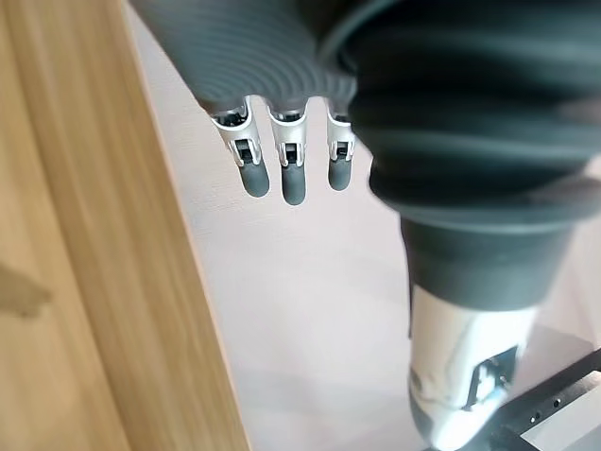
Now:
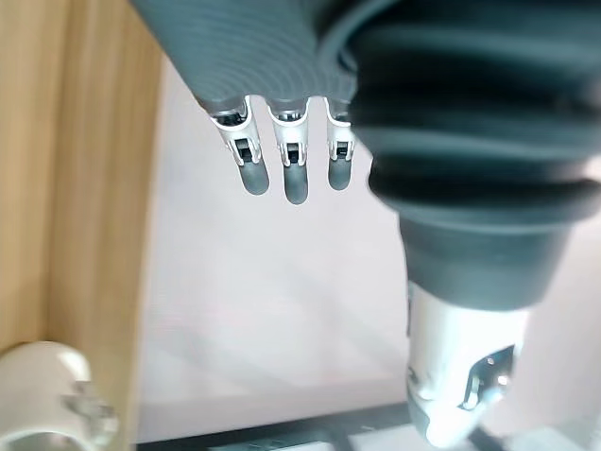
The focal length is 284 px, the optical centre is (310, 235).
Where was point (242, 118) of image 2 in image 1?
on the gripper
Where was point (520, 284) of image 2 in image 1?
on the gripper
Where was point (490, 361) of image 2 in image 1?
on the gripper
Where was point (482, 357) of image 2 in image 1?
on the gripper
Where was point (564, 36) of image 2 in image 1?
on the gripper
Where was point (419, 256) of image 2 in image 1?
on the gripper
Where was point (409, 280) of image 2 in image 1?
on the gripper
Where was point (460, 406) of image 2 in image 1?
on the gripper
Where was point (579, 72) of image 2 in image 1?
on the gripper
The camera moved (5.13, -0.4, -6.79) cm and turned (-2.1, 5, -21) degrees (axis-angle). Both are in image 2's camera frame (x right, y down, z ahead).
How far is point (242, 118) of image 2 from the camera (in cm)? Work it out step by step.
Same point in image 1: it moves with the camera, so can't triangulate
Depth ≈ 12.0 cm
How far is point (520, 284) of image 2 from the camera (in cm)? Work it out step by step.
Same point in image 1: it moves with the camera, so can't triangulate
Depth ≈ 6.1 cm
